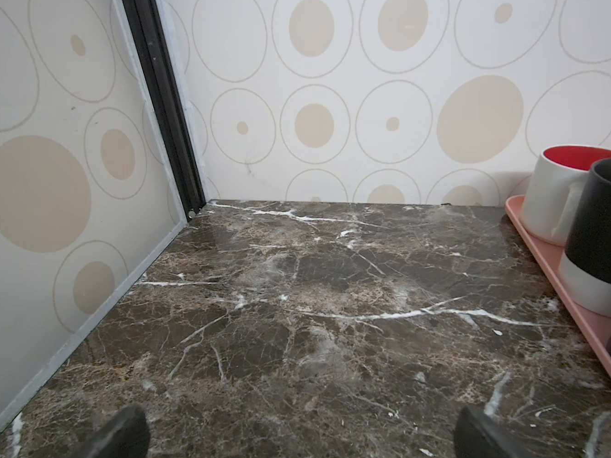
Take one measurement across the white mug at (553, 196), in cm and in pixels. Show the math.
Real span ≈ 11.0 cm
Endpoints: (529, 232), (589, 146)
Apparent span = sqrt((589 - 529)^2 + (232 - 146)^2) = 105 px
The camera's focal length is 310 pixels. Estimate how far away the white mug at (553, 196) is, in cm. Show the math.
Distance = focal length * real span / apparent span = 310 * 11.0 / 105 = 32.5 cm
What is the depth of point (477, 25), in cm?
36.3
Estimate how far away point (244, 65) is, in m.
0.427
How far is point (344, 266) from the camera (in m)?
0.338
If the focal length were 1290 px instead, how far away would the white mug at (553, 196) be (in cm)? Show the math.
Distance = focal length * real span / apparent span = 1290 * 11.0 / 105 = 135.1 cm
